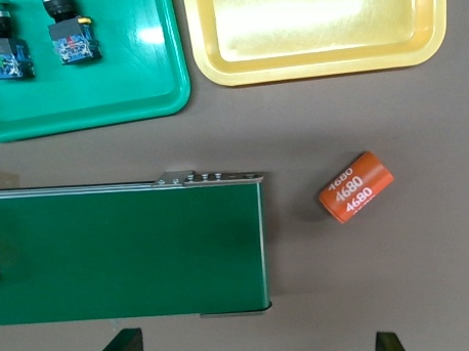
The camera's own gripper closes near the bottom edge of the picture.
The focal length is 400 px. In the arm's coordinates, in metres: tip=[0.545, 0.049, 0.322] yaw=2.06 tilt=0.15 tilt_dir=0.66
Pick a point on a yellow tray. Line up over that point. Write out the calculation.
Yellow tray: at (273, 15)
Going straight down, the gripper lands at: (270, 177)
Error right in the picture ≈ 0.008 m
Error up in the picture ≈ 0.179 m
Picture right, in the arm's axes = (cos(yaw), sin(yaw)) = (cos(2.06), sin(2.06)) = (-0.470, 0.883)
Picture up, in the arm's axes = (-sin(yaw), cos(yaw)) = (-0.883, -0.470)
Move = error right · picture right + error up · picture up = 0.008 · (-0.470, 0.883) + 0.179 · (-0.883, -0.470) = (-0.162, -0.077) m
Goal = tip + move = (0.545, 0.049) + (-0.162, -0.077) = (0.383, -0.028) m
Length of the move = √((-0.162)² + (-0.077)²) = 0.179 m
Already lined up (within 0.02 m)? 0.179 ≥ 0.02, so no
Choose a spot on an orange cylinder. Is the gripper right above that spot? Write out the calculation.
Orange cylinder: at (365, 179)
Going straight down, the gripper lands at: (270, 177)
Error right in the picture ≈ 0.107 m
Error up in the picture ≈ 0.002 m
Picture right, in the arm's axes = (cos(yaw), sin(yaw)) = (cos(2.06), sin(2.06)) = (-0.470, 0.883)
Picture up, in the arm's axes = (-sin(yaw), cos(yaw)) = (-0.883, -0.470)
Move = error right · picture right + error up · picture up = 0.107 · (-0.470, 0.883) + 0.002 · (-0.883, -0.470) = (-0.052, 0.094) m
Goal = tip + move = (0.545, 0.049) + (-0.052, 0.094) = (0.493, 0.143) m
Length of the move = √((-0.052)² + 0.094²) = 0.107 m
Lined up (within 0.02 m)? 0.107 ≥ 0.02, so no
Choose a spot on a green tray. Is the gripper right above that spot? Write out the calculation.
Green tray: at (144, 249)
Going straight down, the gripper lands at: (270, 177)
Error right in the picture ≈ -0.134 m
Error up in the picture ≈ -0.061 m
Picture right, in the arm's axes = (cos(yaw), sin(yaw)) = (cos(2.06), sin(2.06)) = (-0.470, 0.883)
Picture up, in the arm's axes = (-sin(yaw), cos(yaw)) = (-0.883, -0.470)
Move = error right · picture right + error up · picture up = -0.134 · (-0.470, 0.883) + (-0.061) · (-0.883, -0.470) = (0.117, -0.090) m
Goal = tip + move = (0.545, 0.049) + (0.117, -0.090) = (0.662, -0.041) m
Length of the move = √(0.117² + (-0.090)²) = 0.148 m
Lined up (within 0.02 m)? 0.148 ≥ 0.02, so no
